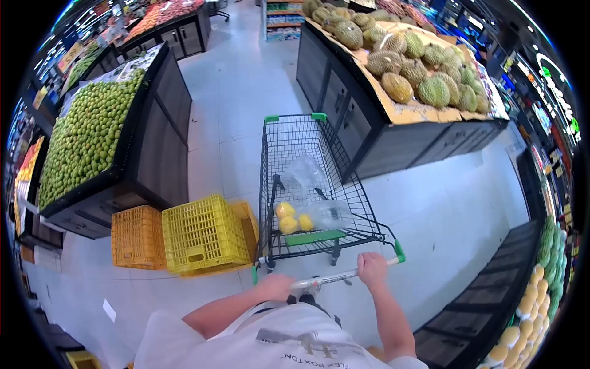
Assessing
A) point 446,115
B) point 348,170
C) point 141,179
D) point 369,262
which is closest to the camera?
point 369,262

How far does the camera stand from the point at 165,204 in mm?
1080

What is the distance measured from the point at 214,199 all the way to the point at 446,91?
4.963 ft

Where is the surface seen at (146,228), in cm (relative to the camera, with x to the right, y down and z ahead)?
(-89.5, 24.5, 85.5)

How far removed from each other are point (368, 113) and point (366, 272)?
3.097 ft

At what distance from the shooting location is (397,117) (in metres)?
0.80

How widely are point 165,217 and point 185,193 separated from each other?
25.87 inches

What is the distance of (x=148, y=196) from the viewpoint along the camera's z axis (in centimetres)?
90.3

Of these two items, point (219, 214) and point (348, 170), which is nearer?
point (219, 214)

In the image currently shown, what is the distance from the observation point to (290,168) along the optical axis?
114.4 centimetres

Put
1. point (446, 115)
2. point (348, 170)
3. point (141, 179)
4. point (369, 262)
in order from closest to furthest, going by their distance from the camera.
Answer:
point (369, 262)
point (141, 179)
point (446, 115)
point (348, 170)

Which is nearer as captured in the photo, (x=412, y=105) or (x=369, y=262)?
(x=369, y=262)

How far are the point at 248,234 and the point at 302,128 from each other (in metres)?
0.98

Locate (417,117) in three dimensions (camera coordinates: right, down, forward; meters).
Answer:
(0.670, -0.386, 0.836)

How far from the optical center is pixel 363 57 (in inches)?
43.38

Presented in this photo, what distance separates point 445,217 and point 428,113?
1.31m

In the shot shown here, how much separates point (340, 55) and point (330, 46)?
0.21 meters

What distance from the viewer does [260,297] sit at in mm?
444

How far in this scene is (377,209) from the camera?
160.4 cm

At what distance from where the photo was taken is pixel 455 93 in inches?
33.33

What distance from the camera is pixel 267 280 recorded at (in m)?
0.47

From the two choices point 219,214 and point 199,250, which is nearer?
point 199,250

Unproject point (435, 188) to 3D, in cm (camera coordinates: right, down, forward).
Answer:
(156.4, 0.7, 171.6)
